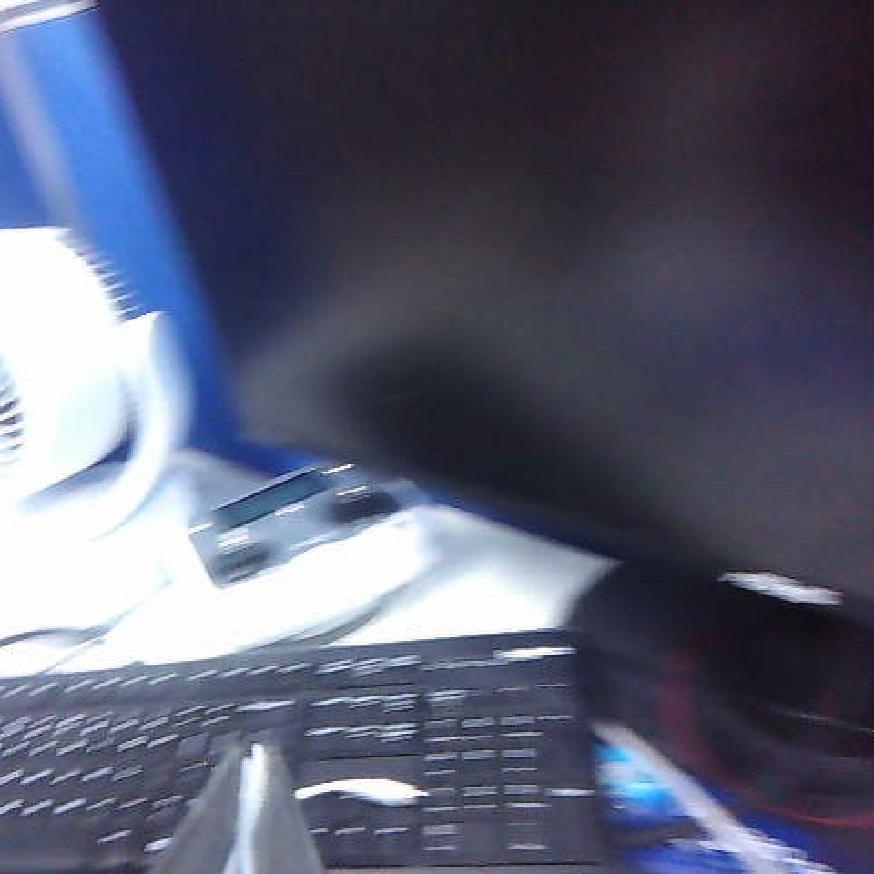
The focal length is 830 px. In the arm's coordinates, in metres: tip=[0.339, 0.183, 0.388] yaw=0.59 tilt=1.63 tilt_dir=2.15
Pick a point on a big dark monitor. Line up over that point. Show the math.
Big dark monitor: pixel (559, 259)
Spot straight below the gripper: below the image
Offset right in the image ~ 0.084 m
Offset up in the image ~ 0.226 m
Image right, in the arm's axes = (cos(yaw), sin(yaw)) = (cos(0.59), sin(0.59)) = (0.831, 0.556)
Image up, in the arm's axes = (-sin(yaw), cos(yaw)) = (-0.556, 0.831)
Move = offset right * image right + offset up * image up = 0.084 * (0.831, 0.556) + 0.226 * (-0.556, 0.831) = (-0.056, 0.235) m
New position = tip + move = (0.339, 0.183) + (-0.056, 0.235) = (0.283, 0.418) m
Length of the move = sqrt((-0.056)**2 + 0.235**2) = 0.242 m
Lined up to begin with (within 0.02 m)? 0.242 >= 0.02, so no
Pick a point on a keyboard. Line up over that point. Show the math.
Keyboard: pixel (46, 772)
Spot straight below the gripper: below the image
Offset right in the image ~ -0.215 m
Offset up in the image ~ 0.254 m
Image right, in the arm's axes = (cos(yaw), sin(yaw)) = (cos(0.59), sin(0.59)) = (0.831, 0.556)
Image up, in the arm's axes = (-sin(yaw), cos(yaw)) = (-0.556, 0.831)
Move = offset right * image right + offset up * image up = -0.215 * (0.831, 0.556) + 0.254 * (-0.556, 0.831) = (-0.320, 0.092) m
New position = tip + move = (0.339, 0.183) + (-0.320, 0.092) = (0.019, 0.275) m
Length of the move = sqrt((-0.320)**2 + 0.092**2) = 0.333 m
Lined up to begin with (within 0.02 m)? 0.333 >= 0.02, so no
